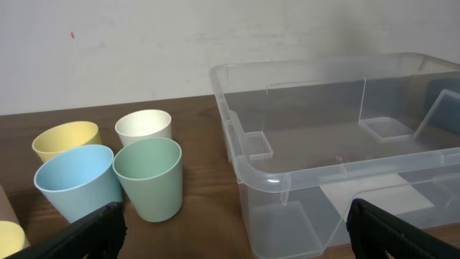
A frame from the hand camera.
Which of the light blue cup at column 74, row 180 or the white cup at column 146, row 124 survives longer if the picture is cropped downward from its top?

the light blue cup

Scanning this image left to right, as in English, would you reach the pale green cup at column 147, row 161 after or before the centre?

before

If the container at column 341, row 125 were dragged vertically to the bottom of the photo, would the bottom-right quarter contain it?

yes

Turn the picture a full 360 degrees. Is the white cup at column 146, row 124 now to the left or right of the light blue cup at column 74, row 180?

right

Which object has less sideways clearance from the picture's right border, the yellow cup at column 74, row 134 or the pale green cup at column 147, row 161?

the pale green cup

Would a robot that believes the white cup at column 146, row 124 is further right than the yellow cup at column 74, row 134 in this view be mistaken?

no

